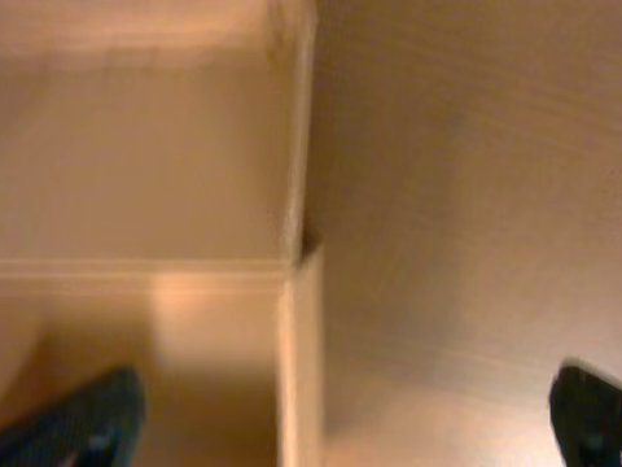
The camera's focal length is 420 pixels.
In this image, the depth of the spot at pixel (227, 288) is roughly 282 millimetres.
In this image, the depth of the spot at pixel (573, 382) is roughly 81 millimetres.
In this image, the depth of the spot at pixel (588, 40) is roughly 241 millimetres.
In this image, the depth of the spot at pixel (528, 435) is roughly 260 millimetres.
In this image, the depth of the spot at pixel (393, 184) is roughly 264 millimetres.
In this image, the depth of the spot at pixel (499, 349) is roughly 260 millimetres.
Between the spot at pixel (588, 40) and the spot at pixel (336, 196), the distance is 183 millimetres.
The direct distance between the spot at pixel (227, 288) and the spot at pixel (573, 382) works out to 228 millimetres.
